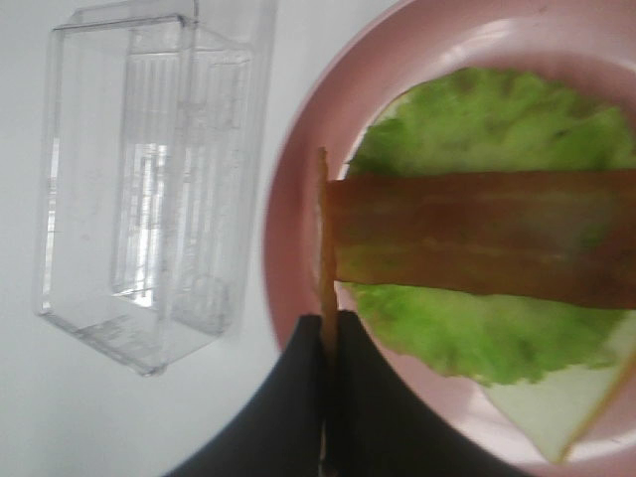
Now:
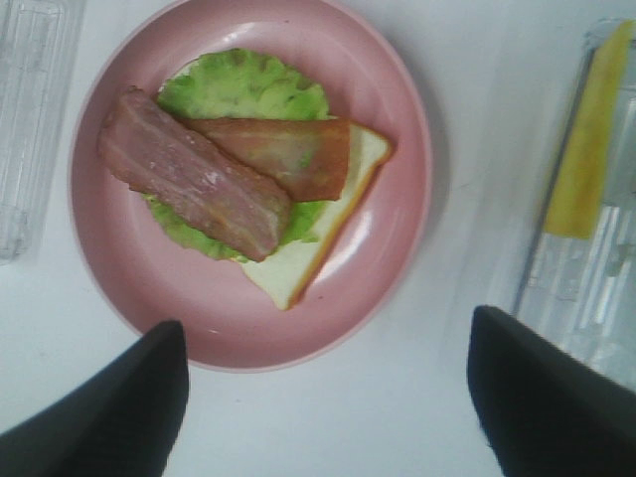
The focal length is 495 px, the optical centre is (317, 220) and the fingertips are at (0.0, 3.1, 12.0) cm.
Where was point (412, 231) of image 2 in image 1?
out of view
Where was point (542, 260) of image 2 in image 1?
out of view
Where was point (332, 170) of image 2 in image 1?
out of view
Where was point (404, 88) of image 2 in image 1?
out of view
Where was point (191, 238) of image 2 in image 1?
[407, 341]
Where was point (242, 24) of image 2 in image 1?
[471, 29]
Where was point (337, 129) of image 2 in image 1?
out of view
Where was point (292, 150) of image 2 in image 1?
[569, 219]
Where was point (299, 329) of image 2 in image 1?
out of view
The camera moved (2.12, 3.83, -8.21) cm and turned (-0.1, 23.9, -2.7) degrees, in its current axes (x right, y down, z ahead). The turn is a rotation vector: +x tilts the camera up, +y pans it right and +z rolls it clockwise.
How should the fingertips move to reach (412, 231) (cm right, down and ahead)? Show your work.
In image 1: out of view, so can't triangulate
Depth ~ 25.2 cm
Right of the camera = (x - centre x) * depth / focal length = (412 - 317) * 25.2 / 495 = 4.8 cm
Down from the camera = (y - centre y) * depth / focal length = (231 - 220) * 25.2 / 495 = 0.6 cm
From the fingertips = (right, down, depth) - fingertips = (4.8, 0.6, 25.2) - (0.0, 3.1, 12.0) = (4.8, -2.5, 13.2) cm
Between the fingers? no
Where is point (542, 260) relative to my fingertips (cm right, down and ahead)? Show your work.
In image 1: out of view, so can't triangulate
Depth ~ 26.8 cm
Right of the camera ~ 12.0 cm
Down from the camera ~ 2.2 cm
From the fingertips = (right, down, depth) - fingertips = (12.0, 2.2, 26.8) - (0.0, 3.1, 12.0) = (12.0, -0.9, 14.8) cm
Between the fingers? no
